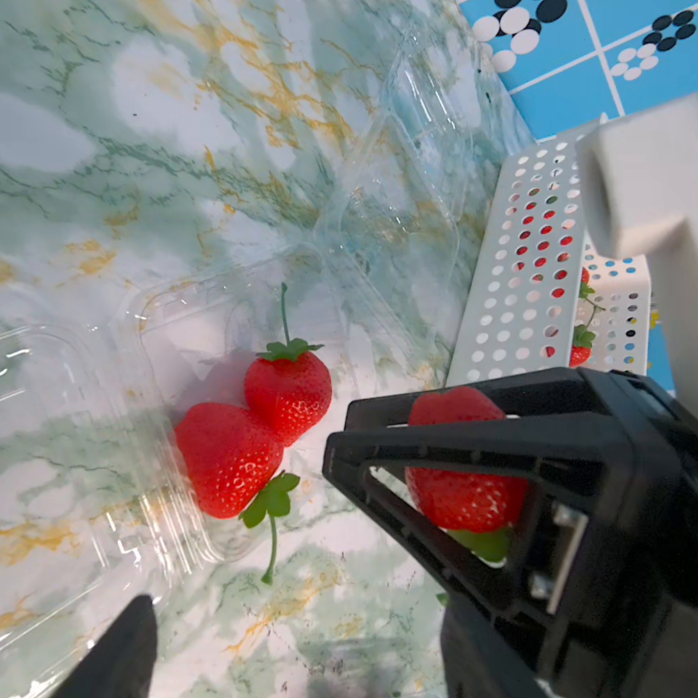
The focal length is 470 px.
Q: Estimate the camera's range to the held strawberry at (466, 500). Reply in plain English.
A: The depth at the held strawberry at (466, 500) is 13.2 centimeters.
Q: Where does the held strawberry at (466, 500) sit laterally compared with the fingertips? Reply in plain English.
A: The lateral offset of the held strawberry at (466, 500) from the gripper fingertips is 5.0 centimeters to the right.
